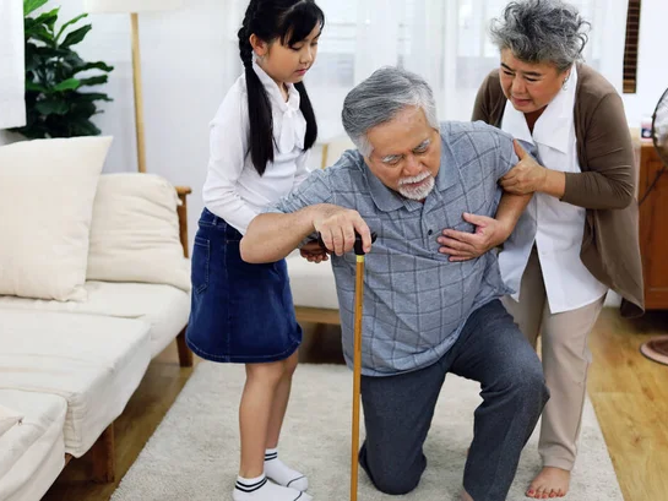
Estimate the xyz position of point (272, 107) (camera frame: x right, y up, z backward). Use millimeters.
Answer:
(-145, 338, -2214)

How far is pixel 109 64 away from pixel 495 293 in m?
2.46

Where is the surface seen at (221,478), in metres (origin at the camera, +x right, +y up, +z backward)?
(-0.31, -0.62, -2.56)

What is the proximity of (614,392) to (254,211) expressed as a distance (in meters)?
1.63

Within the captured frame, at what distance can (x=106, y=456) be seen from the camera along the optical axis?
2.54m

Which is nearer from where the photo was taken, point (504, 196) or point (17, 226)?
point (504, 196)

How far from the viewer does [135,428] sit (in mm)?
2927

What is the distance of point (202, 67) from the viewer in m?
4.18

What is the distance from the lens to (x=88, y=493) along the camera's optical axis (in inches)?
98.3

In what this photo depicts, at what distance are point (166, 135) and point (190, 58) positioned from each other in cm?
37

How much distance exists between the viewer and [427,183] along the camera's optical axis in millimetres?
2117

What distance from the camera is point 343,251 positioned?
1955 millimetres

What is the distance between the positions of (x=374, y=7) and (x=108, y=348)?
207 cm

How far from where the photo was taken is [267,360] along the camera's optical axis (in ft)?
7.54

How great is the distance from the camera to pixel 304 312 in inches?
135

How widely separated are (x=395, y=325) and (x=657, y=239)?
187cm

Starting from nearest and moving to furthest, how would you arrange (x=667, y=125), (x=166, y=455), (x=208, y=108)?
1. (x=166, y=455)
2. (x=667, y=125)
3. (x=208, y=108)

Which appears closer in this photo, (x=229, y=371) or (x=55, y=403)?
(x=55, y=403)

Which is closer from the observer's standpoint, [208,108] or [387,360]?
[387,360]

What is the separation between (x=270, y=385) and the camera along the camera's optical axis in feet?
7.64

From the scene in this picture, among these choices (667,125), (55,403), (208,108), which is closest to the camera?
(55,403)

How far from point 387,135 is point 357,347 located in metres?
0.47

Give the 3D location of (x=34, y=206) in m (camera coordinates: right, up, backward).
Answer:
(-0.93, 0.14, -2.94)
